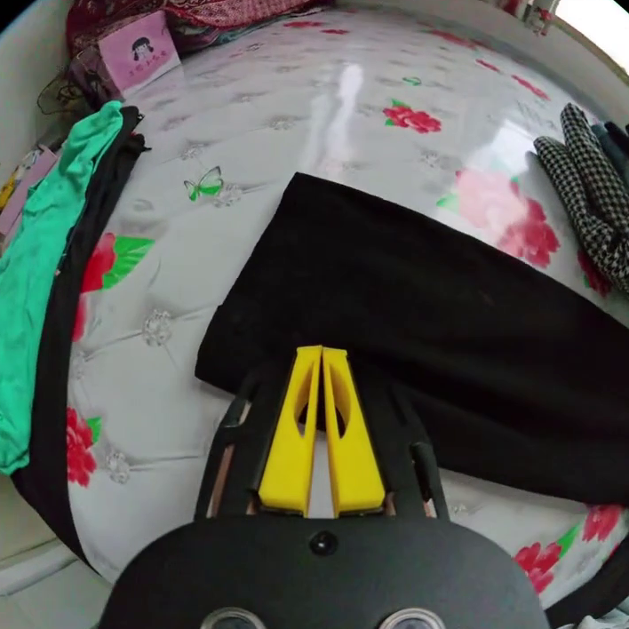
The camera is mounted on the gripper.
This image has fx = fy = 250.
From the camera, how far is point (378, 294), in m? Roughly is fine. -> It's about 0.19 m away.
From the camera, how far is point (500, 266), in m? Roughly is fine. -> It's about 0.19 m away.
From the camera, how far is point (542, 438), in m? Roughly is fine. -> It's about 0.14 m away.
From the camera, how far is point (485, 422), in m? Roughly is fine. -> It's about 0.15 m away.
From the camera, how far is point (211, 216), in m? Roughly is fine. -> It's about 0.23 m away.
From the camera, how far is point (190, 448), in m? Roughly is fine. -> It's about 0.17 m away.
